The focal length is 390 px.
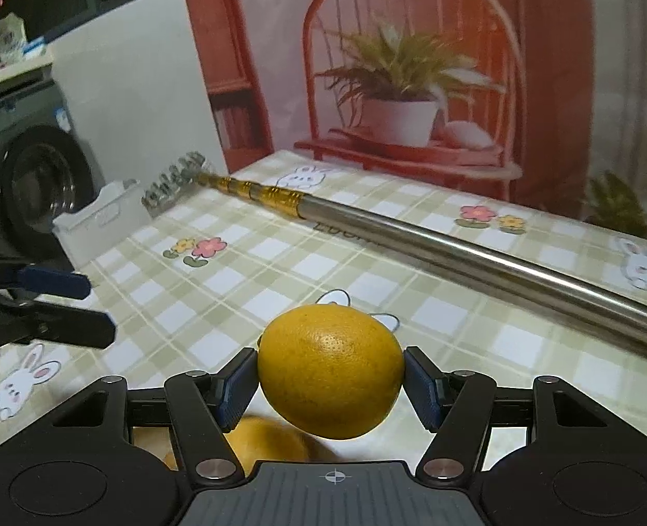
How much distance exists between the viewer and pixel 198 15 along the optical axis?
0.758m

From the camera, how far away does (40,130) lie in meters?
1.081

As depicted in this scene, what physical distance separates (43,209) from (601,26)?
1.729 meters

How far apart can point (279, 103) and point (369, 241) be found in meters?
0.537

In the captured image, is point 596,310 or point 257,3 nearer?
point 596,310

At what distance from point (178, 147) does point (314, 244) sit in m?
1.191

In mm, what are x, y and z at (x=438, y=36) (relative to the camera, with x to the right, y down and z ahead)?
(180, -358, 519)

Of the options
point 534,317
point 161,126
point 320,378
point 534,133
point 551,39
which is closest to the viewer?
point 320,378

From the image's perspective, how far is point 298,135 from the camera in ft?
2.676

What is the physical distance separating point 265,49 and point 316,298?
0.625 meters

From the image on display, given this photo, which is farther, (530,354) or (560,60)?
(560,60)

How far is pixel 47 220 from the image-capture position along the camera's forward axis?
3.906 ft

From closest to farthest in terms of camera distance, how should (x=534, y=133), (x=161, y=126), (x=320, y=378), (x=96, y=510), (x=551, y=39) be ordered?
1. (x=96, y=510)
2. (x=320, y=378)
3. (x=551, y=39)
4. (x=534, y=133)
5. (x=161, y=126)

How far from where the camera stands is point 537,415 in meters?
0.067

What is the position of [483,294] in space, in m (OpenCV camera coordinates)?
(0.133, 0.026, 0.305)

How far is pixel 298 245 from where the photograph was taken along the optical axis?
1.350 feet

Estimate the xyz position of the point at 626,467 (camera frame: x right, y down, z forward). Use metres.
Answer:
(0.051, 0.035, 0.044)

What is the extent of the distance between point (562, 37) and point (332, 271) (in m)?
0.465

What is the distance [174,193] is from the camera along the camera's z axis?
0.639 m

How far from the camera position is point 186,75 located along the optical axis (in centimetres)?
123.0

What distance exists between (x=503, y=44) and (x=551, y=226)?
0.303 meters

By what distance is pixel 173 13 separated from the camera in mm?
1094

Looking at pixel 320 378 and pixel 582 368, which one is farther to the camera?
pixel 582 368
